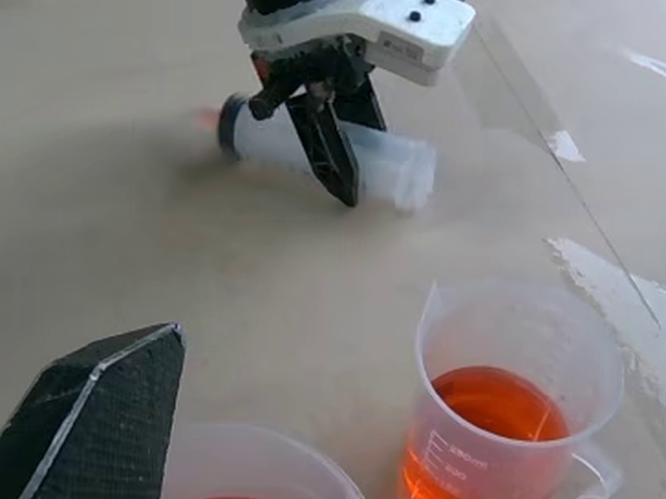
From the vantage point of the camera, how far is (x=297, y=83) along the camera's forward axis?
393 millimetres

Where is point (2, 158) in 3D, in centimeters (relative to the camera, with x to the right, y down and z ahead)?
(-20.4, -5.6, 45.6)

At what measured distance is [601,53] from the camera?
557mm

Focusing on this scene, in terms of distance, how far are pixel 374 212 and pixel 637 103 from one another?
0.226 metres

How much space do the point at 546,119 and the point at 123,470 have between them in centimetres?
46.2

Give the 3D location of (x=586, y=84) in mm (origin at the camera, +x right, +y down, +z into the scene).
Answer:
(183, -118, 526)

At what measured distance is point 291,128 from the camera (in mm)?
436

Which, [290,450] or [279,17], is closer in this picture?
[290,450]

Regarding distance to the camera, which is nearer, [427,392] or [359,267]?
[427,392]

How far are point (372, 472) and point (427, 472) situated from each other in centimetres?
4.2

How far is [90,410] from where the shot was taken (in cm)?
7.2

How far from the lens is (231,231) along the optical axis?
410 millimetres

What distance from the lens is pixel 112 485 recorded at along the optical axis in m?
0.076

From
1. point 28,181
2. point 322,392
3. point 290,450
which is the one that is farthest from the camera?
point 28,181

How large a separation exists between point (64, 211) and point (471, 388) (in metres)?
0.259

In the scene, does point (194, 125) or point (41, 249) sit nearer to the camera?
point (41, 249)

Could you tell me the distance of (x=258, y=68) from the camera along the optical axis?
401 millimetres

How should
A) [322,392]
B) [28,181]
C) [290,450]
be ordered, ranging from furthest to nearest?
[28,181], [322,392], [290,450]

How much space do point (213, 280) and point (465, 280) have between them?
0.441ft

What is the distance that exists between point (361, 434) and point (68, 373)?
261 mm

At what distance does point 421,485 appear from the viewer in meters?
0.283

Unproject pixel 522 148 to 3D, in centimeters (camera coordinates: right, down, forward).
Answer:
(12.3, -6.5, 47.1)

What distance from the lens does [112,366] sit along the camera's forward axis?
0.077 meters
